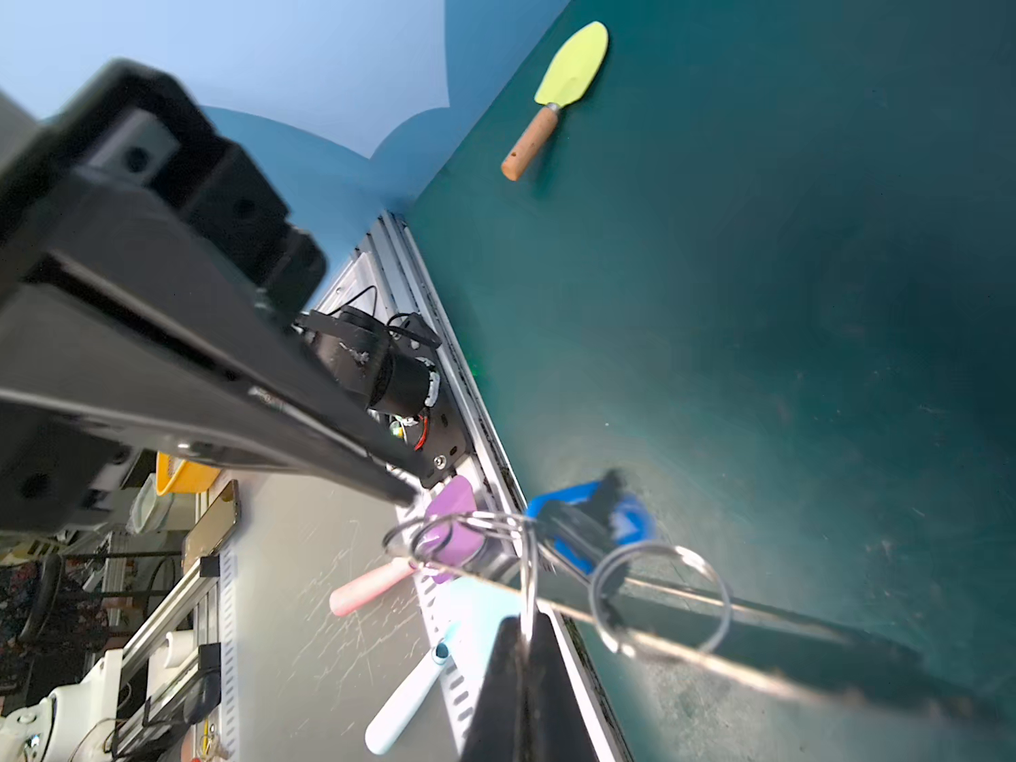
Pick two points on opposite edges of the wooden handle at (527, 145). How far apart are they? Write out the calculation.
Real size ≈ 9.1 cm
Opposite edges: (506, 176), (555, 107)
Apparent size = √((555 - 506)² + (176 - 107)²) = 85 px
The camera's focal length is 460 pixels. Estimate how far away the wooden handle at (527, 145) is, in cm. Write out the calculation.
Depth = focal length · real size / apparent size = 460 · 9.1 / 85 = 49.2 cm
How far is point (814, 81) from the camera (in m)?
0.34
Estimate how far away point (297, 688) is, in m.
0.51
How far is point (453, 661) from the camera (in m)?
0.38
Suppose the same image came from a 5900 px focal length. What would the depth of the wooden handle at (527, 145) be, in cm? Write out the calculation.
Depth = focal length · real size / apparent size = 5900 · 9.1 / 85 = 631.6 cm
